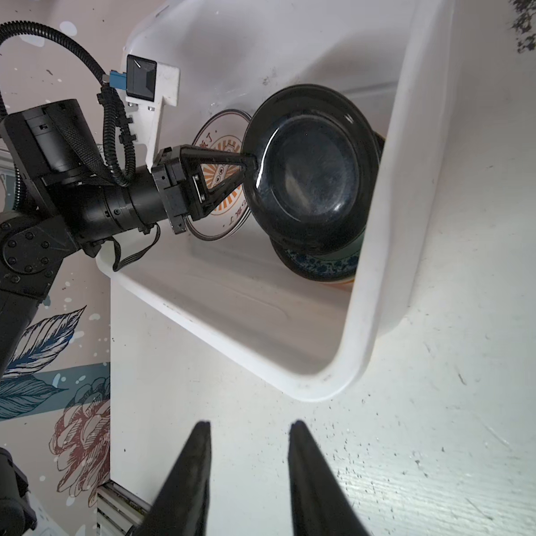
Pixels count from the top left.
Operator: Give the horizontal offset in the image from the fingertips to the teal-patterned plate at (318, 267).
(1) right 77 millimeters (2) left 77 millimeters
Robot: (1)
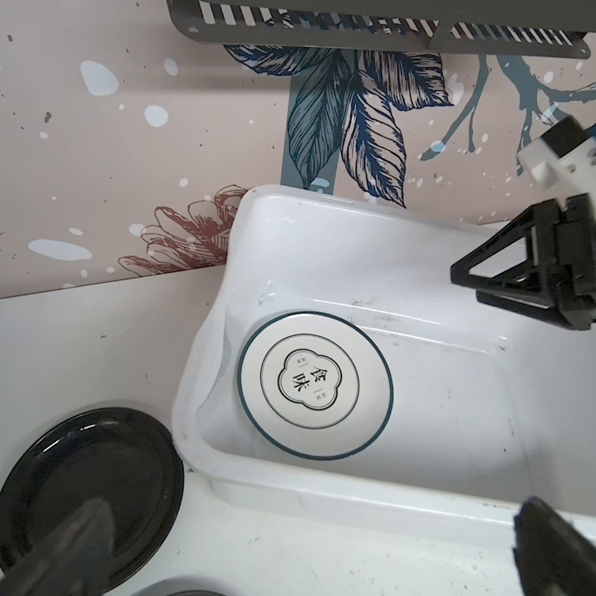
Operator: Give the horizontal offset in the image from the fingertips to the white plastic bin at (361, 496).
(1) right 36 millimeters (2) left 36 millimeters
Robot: (1)
